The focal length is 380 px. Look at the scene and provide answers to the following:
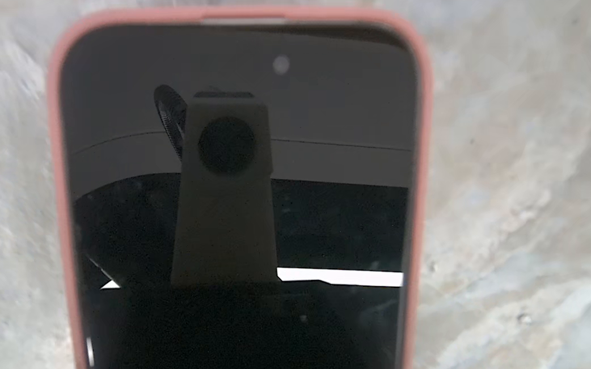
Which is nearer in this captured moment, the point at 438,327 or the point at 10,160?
the point at 10,160

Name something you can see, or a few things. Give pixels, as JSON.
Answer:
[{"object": "phone case", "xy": [66, 245]}]

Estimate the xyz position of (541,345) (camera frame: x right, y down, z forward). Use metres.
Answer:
(0.076, 0.048, 0.127)

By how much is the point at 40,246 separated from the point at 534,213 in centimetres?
14.6

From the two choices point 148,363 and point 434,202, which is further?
point 434,202

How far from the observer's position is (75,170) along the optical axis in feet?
0.230

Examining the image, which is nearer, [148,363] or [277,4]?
[148,363]

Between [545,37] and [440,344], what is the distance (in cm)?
8.6

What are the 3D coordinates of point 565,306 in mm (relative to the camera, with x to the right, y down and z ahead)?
(82, 36, 127)

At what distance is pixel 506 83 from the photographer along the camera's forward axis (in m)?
0.117

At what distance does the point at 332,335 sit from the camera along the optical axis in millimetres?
83

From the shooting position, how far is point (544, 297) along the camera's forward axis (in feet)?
0.412

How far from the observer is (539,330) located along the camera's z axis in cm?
12.6

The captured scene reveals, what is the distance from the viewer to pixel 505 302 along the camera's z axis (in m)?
0.124

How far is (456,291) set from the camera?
122mm

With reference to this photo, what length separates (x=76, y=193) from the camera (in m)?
0.071

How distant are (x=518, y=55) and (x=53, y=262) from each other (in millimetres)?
143

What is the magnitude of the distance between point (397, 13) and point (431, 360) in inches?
3.80
